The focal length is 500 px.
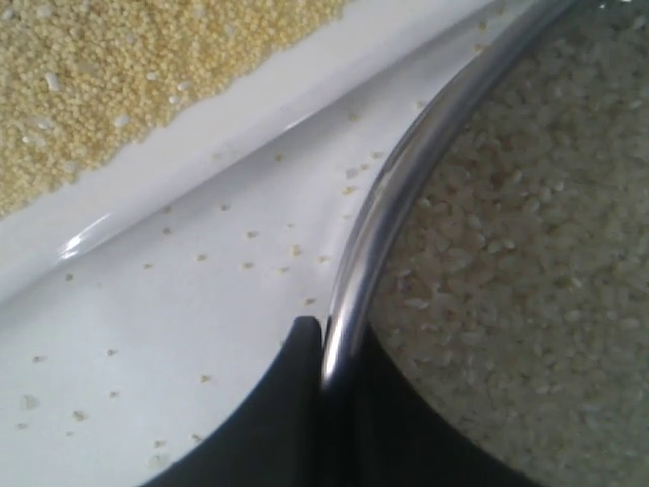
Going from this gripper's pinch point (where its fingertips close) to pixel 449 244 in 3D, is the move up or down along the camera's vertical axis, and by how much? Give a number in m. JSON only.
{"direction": "up", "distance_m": 0.026}

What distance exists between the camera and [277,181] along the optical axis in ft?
0.434

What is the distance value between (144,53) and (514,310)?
4.40 inches

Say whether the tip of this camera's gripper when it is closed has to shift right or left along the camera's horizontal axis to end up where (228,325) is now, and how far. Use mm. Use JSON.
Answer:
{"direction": "left", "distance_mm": 27}

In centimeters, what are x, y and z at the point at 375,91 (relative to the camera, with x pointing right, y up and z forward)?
(1.4, 3.4, 13.2)

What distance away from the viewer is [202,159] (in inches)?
4.84

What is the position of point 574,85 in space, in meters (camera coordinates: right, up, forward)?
(0.061, 0.033, 0.123)

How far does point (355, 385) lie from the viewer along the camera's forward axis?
8.6cm

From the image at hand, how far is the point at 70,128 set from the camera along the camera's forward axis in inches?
4.74

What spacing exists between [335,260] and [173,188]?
46 mm

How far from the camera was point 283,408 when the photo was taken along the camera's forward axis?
0.256 feet

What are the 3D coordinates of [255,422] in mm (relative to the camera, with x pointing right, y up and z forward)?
(-10, -30, 74)

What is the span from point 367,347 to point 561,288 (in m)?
0.061

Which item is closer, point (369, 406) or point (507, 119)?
point (369, 406)

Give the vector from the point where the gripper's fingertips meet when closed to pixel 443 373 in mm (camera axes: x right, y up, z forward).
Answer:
(30, -8, 11)

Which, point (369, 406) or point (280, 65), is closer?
point (369, 406)

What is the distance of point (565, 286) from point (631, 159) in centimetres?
3.5

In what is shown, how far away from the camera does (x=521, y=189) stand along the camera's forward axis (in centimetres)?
12.6

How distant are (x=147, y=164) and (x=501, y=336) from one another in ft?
0.326

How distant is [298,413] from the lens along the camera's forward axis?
77mm

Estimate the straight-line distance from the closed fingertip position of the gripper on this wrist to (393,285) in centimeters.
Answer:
2.3

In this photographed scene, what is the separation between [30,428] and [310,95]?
11.5cm

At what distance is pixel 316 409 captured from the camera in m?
0.087

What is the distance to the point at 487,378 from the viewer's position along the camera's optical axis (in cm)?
13.2
